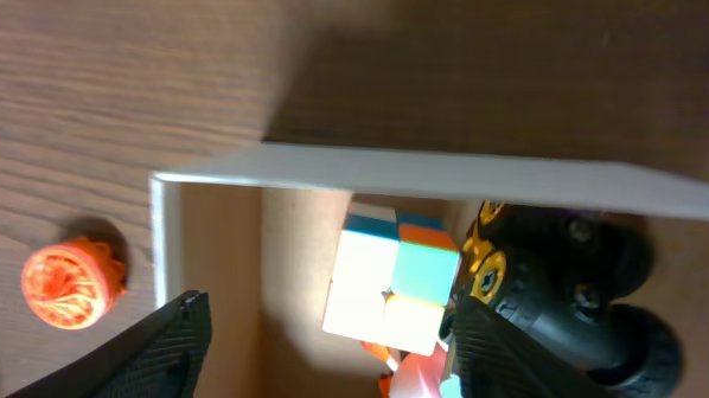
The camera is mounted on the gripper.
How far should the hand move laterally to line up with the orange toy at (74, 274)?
5.8 in left
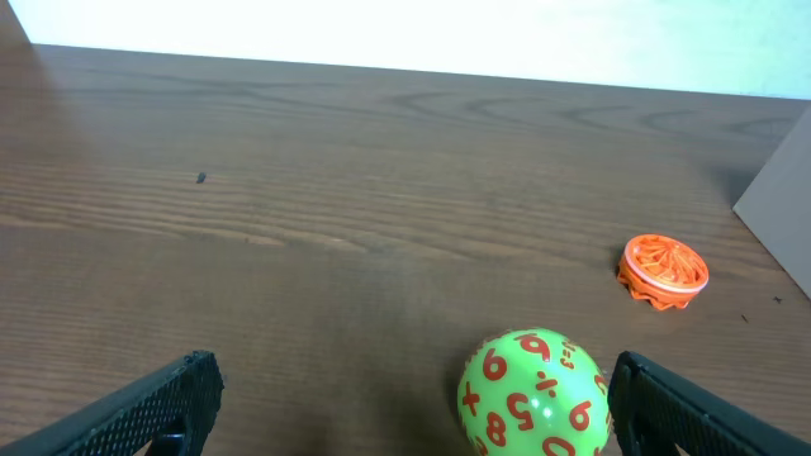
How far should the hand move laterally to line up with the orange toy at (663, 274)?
6.4 in right
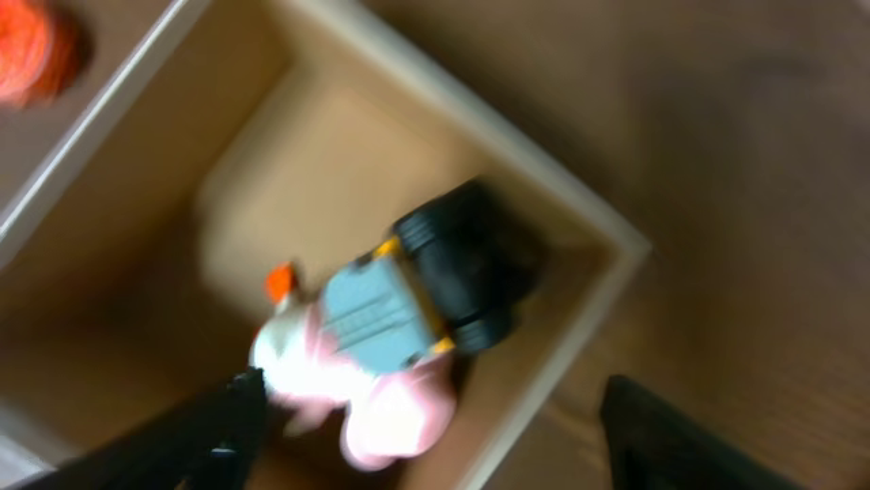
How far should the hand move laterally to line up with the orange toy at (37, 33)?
7.8 in left
